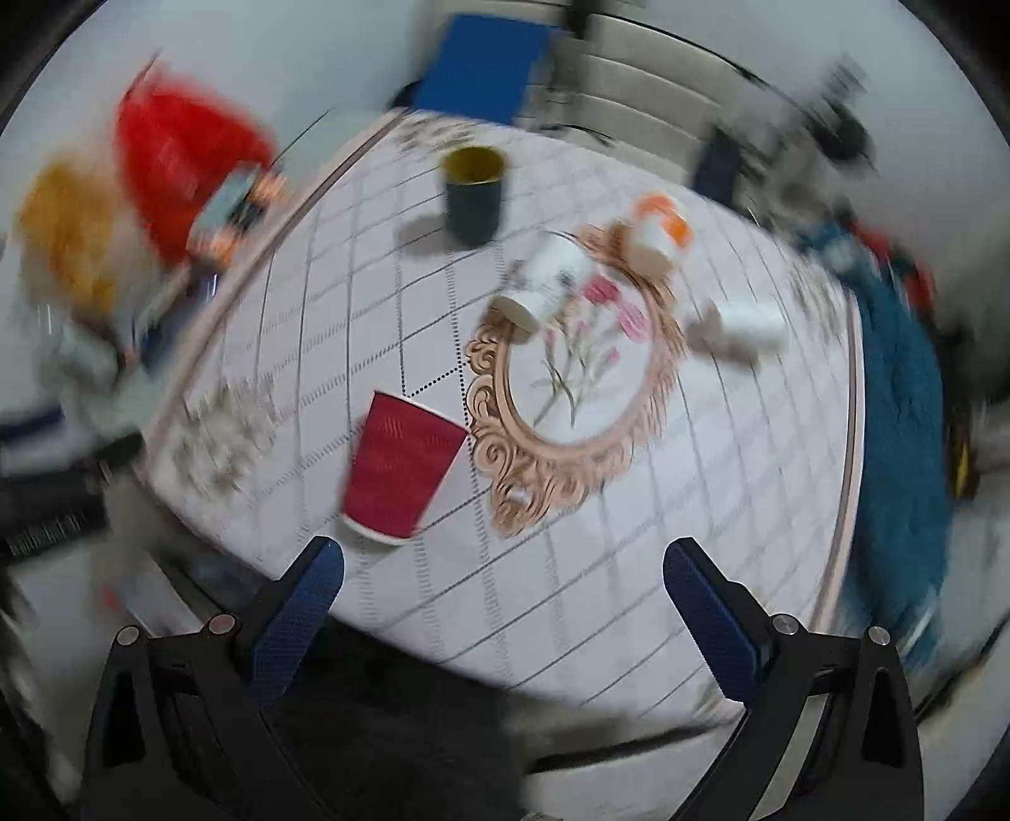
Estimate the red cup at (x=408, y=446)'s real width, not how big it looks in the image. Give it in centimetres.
The red cup at (x=408, y=446): about 7 cm.
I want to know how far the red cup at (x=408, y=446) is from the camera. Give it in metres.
The camera is 0.29 m from the red cup at (x=408, y=446).
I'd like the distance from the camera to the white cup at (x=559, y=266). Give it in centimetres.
Around 34 cm.
